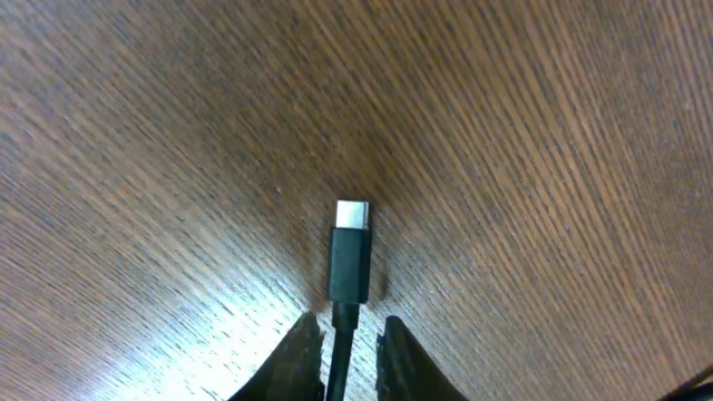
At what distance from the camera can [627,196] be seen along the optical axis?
0.102 metres

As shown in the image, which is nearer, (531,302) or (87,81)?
(87,81)

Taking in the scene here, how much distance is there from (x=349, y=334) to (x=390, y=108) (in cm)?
5.8

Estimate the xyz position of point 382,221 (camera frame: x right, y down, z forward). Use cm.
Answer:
(0.8, 0.6, 9.5)

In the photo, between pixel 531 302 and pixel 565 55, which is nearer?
pixel 565 55

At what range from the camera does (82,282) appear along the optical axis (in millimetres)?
93

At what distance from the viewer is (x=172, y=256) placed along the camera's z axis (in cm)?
9.3

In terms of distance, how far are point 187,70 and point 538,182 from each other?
0.091m

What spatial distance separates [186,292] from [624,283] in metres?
0.131

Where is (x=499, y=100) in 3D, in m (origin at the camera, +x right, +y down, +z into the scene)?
(0.036, -0.024, 0.088)

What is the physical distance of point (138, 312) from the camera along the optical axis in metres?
0.097

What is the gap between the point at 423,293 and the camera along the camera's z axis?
10.5 cm

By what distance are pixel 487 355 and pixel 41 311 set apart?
130mm

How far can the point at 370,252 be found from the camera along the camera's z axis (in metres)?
0.093

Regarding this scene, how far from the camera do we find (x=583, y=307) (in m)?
0.115

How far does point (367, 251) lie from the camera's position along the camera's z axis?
0.091 meters

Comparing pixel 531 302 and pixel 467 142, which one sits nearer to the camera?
pixel 467 142
